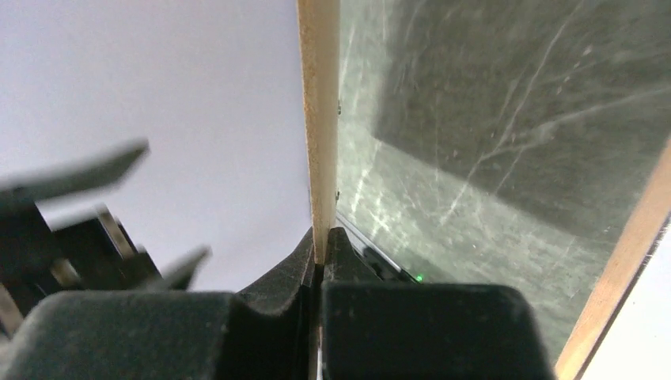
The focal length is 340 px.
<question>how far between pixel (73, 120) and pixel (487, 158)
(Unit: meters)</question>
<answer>0.500 m</answer>
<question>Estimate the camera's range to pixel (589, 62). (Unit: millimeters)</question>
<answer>224 mm</answer>
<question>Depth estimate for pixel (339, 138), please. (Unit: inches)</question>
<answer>21.3 in</answer>
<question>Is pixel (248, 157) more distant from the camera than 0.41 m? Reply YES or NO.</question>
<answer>YES</answer>
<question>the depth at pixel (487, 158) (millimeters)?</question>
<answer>317 mm</answer>
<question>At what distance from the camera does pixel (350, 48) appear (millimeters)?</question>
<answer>442 mm</answer>
